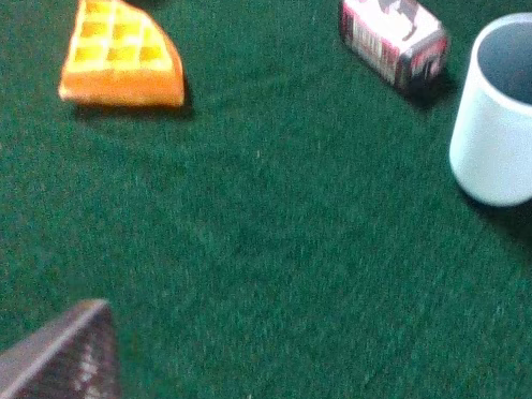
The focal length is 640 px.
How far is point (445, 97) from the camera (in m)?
0.48
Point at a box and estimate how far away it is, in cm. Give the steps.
Position in the image: (399, 39)
Edge pixels: (366, 61), (417, 3)
Size in pixels = √((417 - 366)² + (61 - 3)²) = 77 px
True size ≈ 5.6 cm
Depth = focal length × true size / size in pixels = 640 × 5.6 / 77 = 46.5 cm
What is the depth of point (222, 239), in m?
0.41
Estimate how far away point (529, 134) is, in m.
0.36
